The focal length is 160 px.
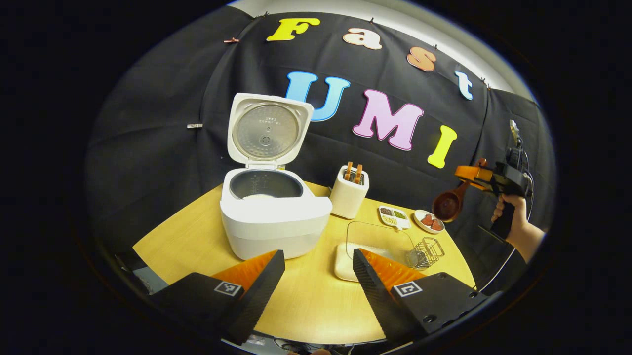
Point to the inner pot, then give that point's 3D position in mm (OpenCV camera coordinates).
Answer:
[264,185], at (-181, 13, 514)

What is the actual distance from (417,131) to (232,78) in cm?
113.1

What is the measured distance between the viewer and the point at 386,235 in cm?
53.7

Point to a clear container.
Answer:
(377, 242)

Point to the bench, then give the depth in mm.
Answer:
[306,301], 249 mm

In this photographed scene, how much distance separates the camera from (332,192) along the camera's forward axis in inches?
23.28

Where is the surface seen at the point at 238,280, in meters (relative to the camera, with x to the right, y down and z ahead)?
(-0.056, 0.080, 0.080)

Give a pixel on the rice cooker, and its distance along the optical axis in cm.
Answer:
[274, 217], 25.3 cm

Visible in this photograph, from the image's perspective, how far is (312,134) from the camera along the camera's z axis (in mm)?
789

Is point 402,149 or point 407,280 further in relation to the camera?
point 402,149

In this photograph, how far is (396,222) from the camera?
0.622 m

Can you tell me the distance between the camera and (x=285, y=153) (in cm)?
51.2

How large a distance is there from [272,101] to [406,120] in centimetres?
68.4

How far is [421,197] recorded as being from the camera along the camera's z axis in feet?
2.775

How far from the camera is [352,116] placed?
733 millimetres

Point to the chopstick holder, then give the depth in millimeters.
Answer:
(348, 193), 551 millimeters

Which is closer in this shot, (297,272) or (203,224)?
(297,272)

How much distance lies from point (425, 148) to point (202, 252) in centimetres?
110.0

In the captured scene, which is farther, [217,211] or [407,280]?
[217,211]

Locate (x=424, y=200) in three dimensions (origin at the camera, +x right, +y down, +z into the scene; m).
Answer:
(0.692, 0.138, 0.851)

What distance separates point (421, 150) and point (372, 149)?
0.307m

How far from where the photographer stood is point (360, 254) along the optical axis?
129 mm
